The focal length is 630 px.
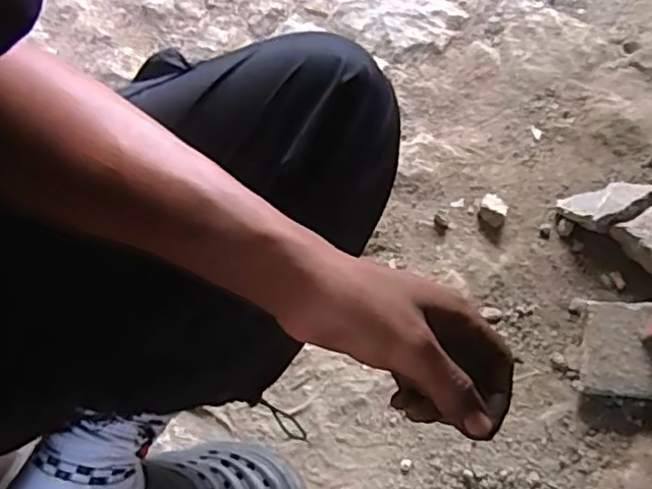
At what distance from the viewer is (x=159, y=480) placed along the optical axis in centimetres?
54.8

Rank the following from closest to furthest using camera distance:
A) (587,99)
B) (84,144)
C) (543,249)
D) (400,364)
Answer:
(400,364) < (84,144) < (543,249) < (587,99)

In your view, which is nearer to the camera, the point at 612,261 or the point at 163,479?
the point at 163,479

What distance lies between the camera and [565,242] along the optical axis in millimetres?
722

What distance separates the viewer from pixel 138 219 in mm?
362

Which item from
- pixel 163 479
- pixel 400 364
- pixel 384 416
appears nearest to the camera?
pixel 400 364

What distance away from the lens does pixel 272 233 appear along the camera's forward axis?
0.34 m

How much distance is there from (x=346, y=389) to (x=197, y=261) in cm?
33.6

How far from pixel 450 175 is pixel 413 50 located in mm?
200

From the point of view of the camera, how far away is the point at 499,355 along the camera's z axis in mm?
355

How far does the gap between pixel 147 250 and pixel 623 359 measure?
0.48m

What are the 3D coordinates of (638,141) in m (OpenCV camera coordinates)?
(0.387, -0.128, 0.777)

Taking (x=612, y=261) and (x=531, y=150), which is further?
(x=531, y=150)

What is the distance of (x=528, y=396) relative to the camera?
64.3 centimetres

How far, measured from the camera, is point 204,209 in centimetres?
34.4

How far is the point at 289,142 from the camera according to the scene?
0.39m

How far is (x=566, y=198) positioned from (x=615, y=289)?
0.12 metres

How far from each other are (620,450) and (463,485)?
0.15 m

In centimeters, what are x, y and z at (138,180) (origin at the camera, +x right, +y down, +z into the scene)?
(-10.4, -3.5, 35.0)

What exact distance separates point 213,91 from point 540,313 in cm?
44.8

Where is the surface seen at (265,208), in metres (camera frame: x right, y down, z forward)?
(-0.034, -0.020, 0.354)

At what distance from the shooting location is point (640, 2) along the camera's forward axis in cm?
87.3

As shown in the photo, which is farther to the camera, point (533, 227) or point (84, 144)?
point (533, 227)
